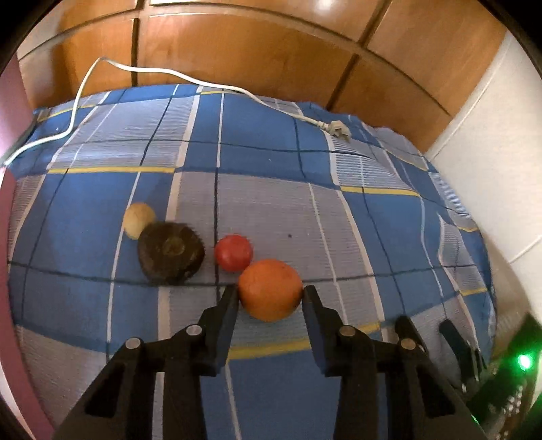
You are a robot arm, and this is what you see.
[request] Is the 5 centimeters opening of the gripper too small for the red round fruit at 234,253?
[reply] no
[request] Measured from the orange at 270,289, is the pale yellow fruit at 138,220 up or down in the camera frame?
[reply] up
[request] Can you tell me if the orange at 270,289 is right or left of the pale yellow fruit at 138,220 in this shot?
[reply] right
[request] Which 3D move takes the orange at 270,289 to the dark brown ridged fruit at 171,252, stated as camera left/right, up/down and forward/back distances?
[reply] left by 5.9 centimeters / up by 1.7 centimeters / forward by 1.3 centimeters
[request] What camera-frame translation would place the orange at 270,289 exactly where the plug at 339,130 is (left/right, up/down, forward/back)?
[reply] right by 10.4 centimeters / up by 18.5 centimeters / forward by 17.0 centimeters
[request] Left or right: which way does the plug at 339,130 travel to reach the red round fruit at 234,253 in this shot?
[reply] left
